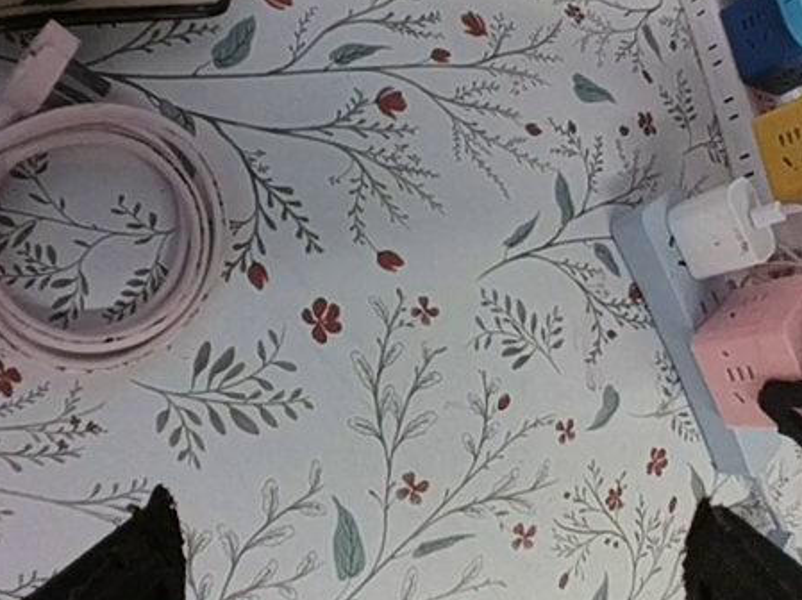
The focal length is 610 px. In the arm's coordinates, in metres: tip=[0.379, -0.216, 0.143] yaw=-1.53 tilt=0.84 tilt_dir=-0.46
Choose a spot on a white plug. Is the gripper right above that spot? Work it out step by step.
White plug: pixel (720, 229)
Spot straight below the gripper: (261, 464)
Offset right in the picture ≈ 0.206 m
Offset up in the picture ≈ 0.105 m
Picture right, in the arm's axes = (cos(yaw), sin(yaw)) = (cos(-1.53), sin(-1.53)) = (0.041, -0.999)
Picture up, in the arm's axes = (-sin(yaw), cos(yaw)) = (0.999, 0.041)
Move = offset right × picture right + offset up × picture up = 0.206 × (0.041, -0.999) + 0.105 × (0.999, 0.041) = (0.113, -0.201) m
New position = tip + move = (0.379, -0.216) + (0.113, -0.201) = (0.492, -0.417) m
Length of the move = √(0.113² + (-0.201)²) = 0.231 m
Lined up (within 0.02 m)? 0.231 ≥ 0.02, so no
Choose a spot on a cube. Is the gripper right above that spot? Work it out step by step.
Cube: pixel (777, 331)
Spot straight below the gripper: (261, 464)
Offset right in the picture ≈ 0.204 m
Offset up in the picture ≈ 0.049 m
Picture right, in the arm's axes = (cos(yaw), sin(yaw)) = (cos(-1.53), sin(-1.53)) = (0.041, -0.999)
Picture up, in the arm's axes = (-sin(yaw), cos(yaw)) = (0.999, 0.041)
Move = offset right × picture right + offset up × picture up = 0.204 × (0.041, -0.999) + 0.049 × (0.999, 0.041) = (0.057, -0.202) m
New position = tip + move = (0.379, -0.216) + (0.057, -0.202) = (0.436, -0.418) m
Length of the move = √(0.057² + (-0.202)²) = 0.210 m
Lined up (within 0.02 m)? 0.210 ≥ 0.02, so no
